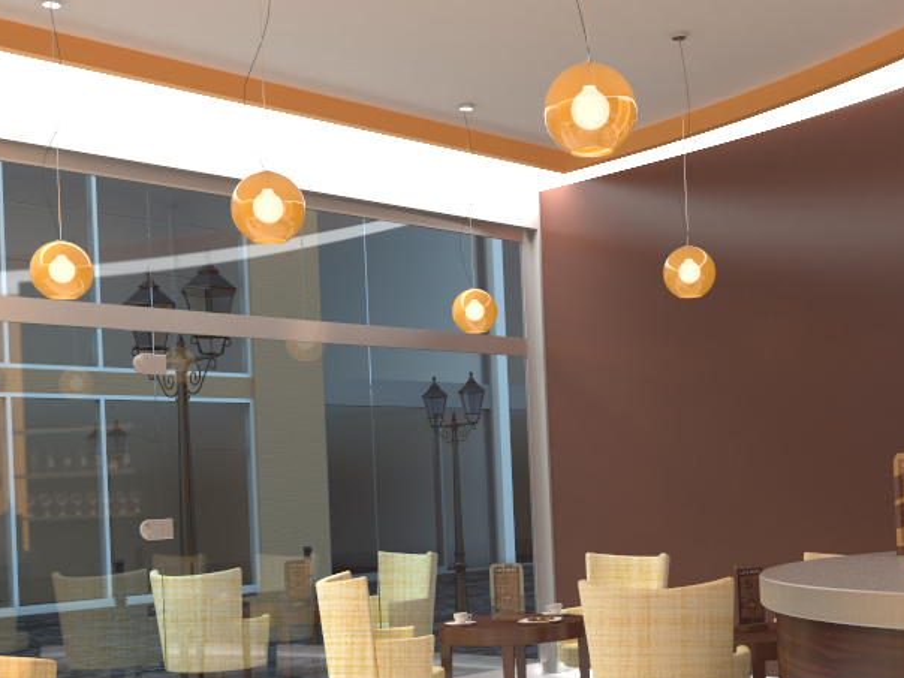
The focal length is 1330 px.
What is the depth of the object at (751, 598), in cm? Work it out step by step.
Edges: (752, 567), (753, 629)
Physical size ~ 31.2 cm
Size in the image = sqrt((753 - 752)**2 + (629 - 567)**2) = 62 px
Distance = focal length * physical size / size in the image = 1330 * 31.2 / 62 = 669.3 cm
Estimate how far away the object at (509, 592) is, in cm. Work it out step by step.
Edges: (505, 563), (508, 614)
Physical size ~ 30.5 cm
Size in the image = sqrt((508 - 505)**2 + (614 - 563)**2) = 51 px
Distance = focal length * physical size / size in the image = 1330 * 30.5 / 51 = 795.4 cm
